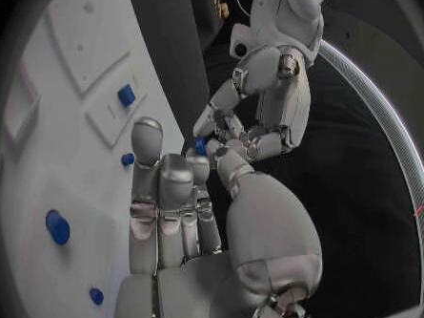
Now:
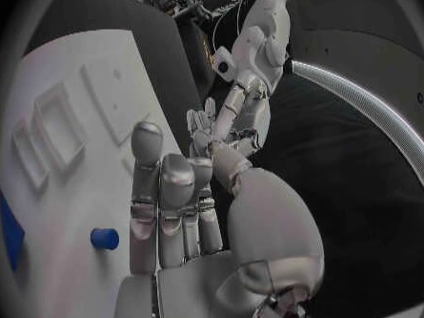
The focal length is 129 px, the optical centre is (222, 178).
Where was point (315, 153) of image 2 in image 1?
[317, 134]
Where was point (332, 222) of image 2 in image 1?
[322, 210]
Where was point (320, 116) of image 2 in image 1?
[328, 98]
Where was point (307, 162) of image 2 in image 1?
[307, 141]
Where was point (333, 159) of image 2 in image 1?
[335, 146]
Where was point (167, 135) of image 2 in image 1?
[151, 82]
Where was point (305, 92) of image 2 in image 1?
[316, 68]
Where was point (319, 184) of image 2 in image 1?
[316, 168]
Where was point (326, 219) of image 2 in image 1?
[317, 205]
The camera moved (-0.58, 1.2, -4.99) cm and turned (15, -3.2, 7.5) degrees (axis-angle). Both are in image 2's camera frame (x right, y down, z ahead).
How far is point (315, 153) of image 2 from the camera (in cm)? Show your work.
In image 1: (317, 134)
Lens distortion: too large to triangulate
Estimated depth ~ 83.5 cm
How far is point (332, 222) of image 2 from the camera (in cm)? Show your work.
In image 1: (322, 210)
Lens distortion: too large to triangulate
Estimated depth ~ 54.7 cm
